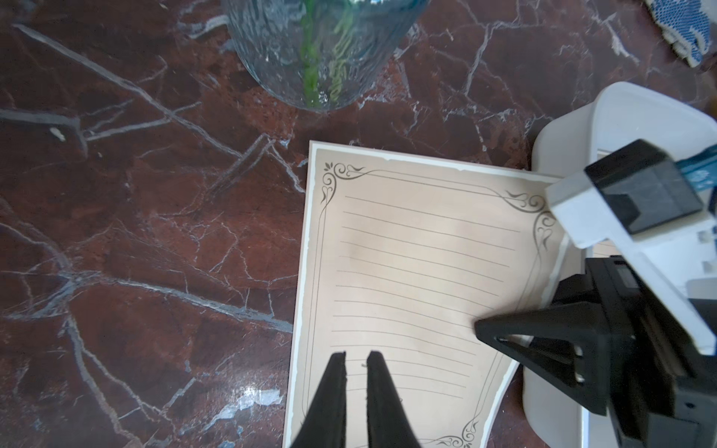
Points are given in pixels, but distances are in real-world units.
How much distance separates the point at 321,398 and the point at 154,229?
0.169m

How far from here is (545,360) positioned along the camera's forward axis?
0.173m

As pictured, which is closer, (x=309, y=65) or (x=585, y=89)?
(x=309, y=65)

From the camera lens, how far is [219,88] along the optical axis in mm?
186

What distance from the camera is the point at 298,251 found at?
0.665 feet

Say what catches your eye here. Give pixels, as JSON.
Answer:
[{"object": "blue glass vase", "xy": [322, 50]}]

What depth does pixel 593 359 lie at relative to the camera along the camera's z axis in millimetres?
141

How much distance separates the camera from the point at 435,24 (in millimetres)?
248

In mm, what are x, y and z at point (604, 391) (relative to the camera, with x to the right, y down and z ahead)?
(142, 91, 144)

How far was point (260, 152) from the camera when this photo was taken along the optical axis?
195 millimetres

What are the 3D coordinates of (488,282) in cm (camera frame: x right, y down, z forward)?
(10.1, 4.3, 19.3)

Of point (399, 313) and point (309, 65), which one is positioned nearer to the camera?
point (309, 65)

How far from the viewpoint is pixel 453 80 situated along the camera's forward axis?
25.5 centimetres

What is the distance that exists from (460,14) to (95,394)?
42.1 centimetres

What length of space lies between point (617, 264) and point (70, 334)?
1.183ft

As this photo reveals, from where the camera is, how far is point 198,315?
180 mm

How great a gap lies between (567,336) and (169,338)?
0.839 feet

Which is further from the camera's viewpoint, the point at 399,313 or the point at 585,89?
the point at 585,89
